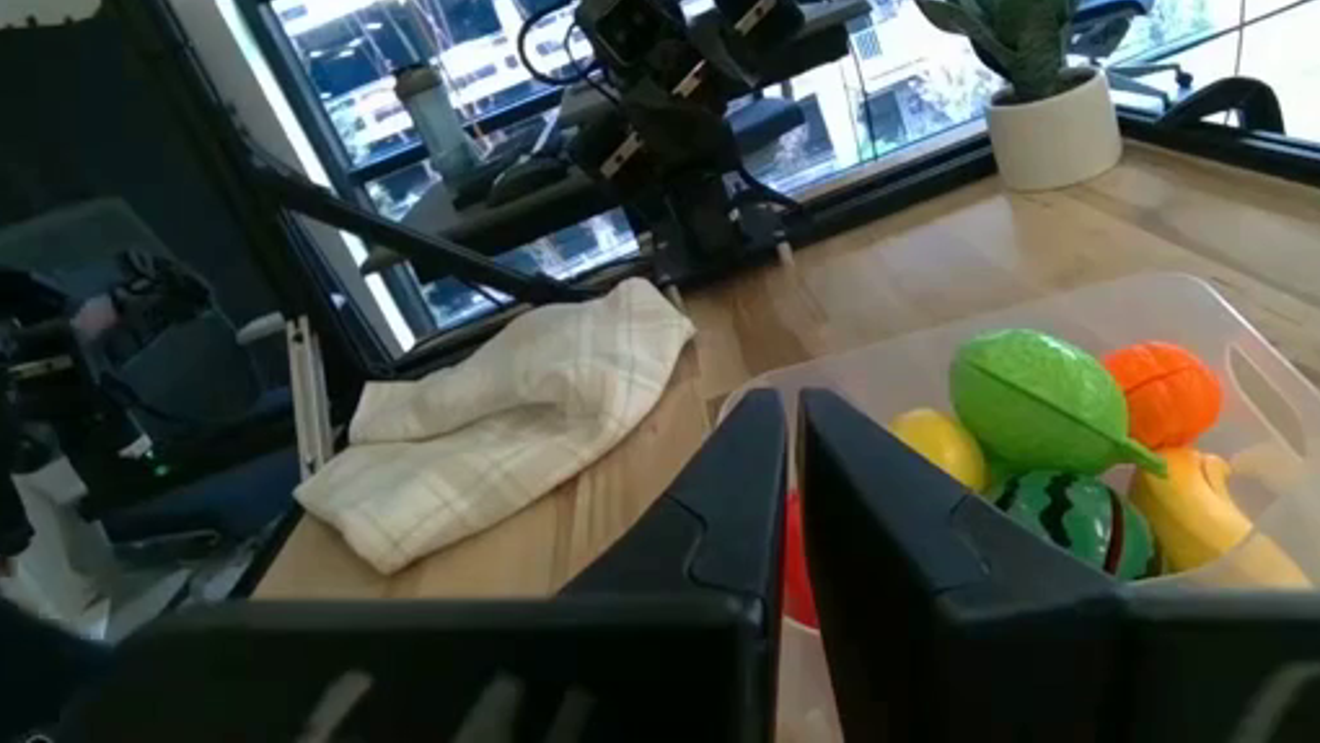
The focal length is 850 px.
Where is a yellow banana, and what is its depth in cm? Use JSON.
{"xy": [1199, 524], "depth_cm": 26.8}
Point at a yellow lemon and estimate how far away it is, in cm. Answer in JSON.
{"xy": [940, 436], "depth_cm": 30.4}
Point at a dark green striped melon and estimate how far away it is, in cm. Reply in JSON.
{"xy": [1067, 506], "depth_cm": 26.9}
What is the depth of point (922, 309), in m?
0.583
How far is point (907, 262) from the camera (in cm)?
67.5
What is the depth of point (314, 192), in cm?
73.8
